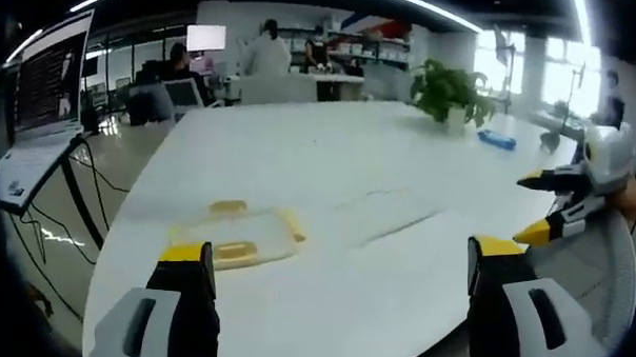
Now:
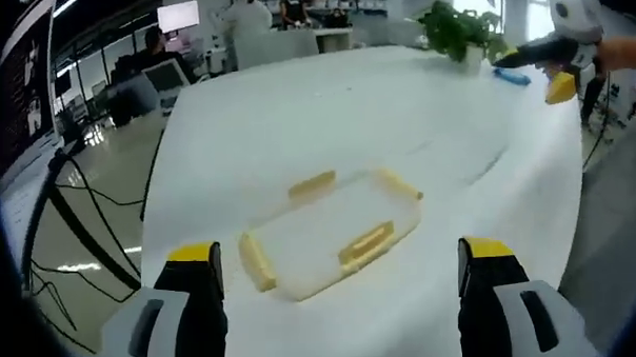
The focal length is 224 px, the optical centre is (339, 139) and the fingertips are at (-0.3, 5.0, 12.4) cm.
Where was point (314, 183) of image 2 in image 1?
[226, 206]
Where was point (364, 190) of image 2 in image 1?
[263, 222]
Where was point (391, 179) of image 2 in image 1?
[283, 218]
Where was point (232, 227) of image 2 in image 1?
[171, 224]
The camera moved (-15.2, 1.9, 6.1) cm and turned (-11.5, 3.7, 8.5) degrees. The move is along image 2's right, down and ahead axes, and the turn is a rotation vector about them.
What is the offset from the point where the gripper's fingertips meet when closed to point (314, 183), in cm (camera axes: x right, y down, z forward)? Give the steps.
Same point in image 1: (226, 206)
Lens distortion: too large to triangulate
Estimated depth ~ 25.0 cm
Right of the camera ~ -2.9 cm
Down from the camera ~ 5.1 cm
From the fingertips = (right, down, depth) - fingertips = (-2.9, 5.1, 25.0) - (-0.3, 5.0, 12.4) = (-2.6, 0.1, 12.6) cm
Between the fingers? no
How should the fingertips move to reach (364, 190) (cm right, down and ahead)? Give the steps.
Same point in image 1: (263, 222)
Lens distortion: small
With the camera's turn undone = (263, 222) rotated by (11.5, -3.7, -8.5) degrees = (261, 186)
Parallax in x = 261 - 364 = -103 px
Pixels from centre = 261 - 339 = -78 px
Depth = (focal length * move right - pixels from centre * move ahead) / parallax = (224 * (-15.2) - (-78) * 6.1) / (-103) = (-3404.8 - (-475.8)) / (-103) = -2929 / (-103) = 28.4 cm
Right of the camera ~ 3.2 cm
Down from the camera ~ 6.6 cm
From the fingertips = (right, down, depth) - fingertips = (3.2, 6.6, 28.4) - (-0.3, 5.0, 12.4) = (3.5, 1.6, 16.0) cm
Between the fingers? no
